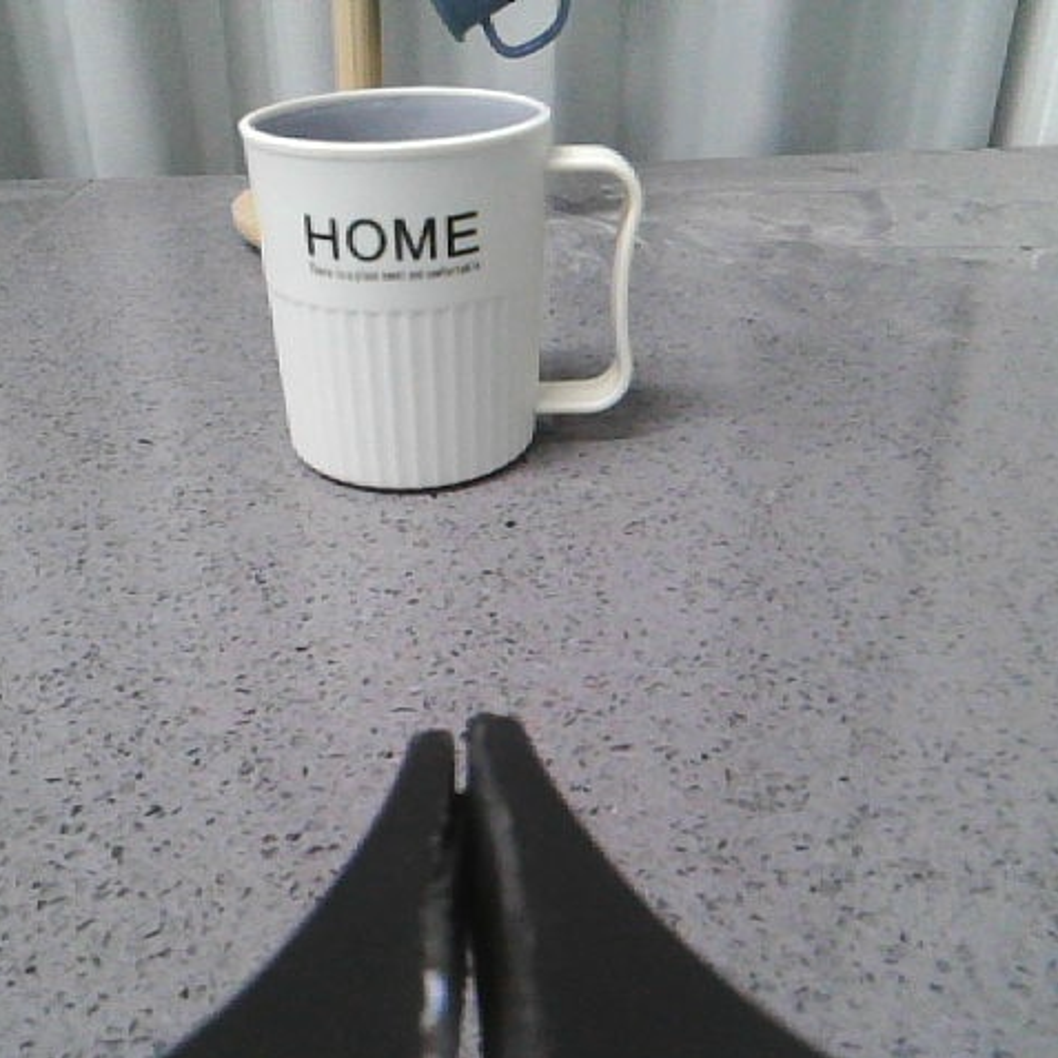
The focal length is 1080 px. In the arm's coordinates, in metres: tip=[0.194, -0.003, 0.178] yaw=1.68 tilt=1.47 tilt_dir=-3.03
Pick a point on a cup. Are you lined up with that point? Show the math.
Cup: pixel (413, 291)
Going straight down, the gripper lands: below the picture
Error right in the picture ~ -0.008 m
Error up in the picture ~ 0.181 m
Picture right, in the arm's axes = (cos(yaw), sin(yaw)) = (cos(1.68), sin(1.68)) = (-0.109, 0.994)
Picture up, in the arm's axes = (-sin(yaw), cos(yaw)) = (-0.994, -0.109)
Move = error right * picture right + error up * picture up = -0.008 * (-0.109, 0.994) + 0.181 * (-0.994, -0.109) = (-0.179, -0.028) m
Target = tip + move = (0.194, -0.003) + (-0.179, -0.028) = (0.015, -0.031) m
Distance to move = sqrt((-0.179)**2 + (-0.028)**2) = 0.181 m
Lined up (within 0.02 m)? 0.181 >= 0.02, so no
